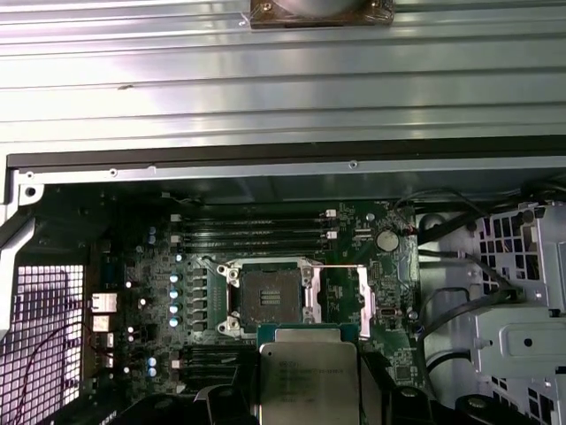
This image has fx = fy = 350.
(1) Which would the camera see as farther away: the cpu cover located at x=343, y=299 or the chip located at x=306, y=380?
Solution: cpu cover
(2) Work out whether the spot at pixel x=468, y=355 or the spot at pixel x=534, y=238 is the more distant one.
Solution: spot at pixel x=468, y=355
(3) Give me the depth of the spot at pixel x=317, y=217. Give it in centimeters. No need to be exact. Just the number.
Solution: 34
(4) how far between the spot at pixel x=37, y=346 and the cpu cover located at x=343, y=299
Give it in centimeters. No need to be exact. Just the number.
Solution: 25
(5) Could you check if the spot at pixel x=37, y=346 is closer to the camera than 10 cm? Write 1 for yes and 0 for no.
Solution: 0
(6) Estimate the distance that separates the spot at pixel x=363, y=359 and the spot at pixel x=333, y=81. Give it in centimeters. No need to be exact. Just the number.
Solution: 33
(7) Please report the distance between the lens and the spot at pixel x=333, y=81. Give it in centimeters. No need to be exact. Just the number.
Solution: 39
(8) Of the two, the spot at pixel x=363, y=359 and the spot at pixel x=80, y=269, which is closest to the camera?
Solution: spot at pixel x=363, y=359
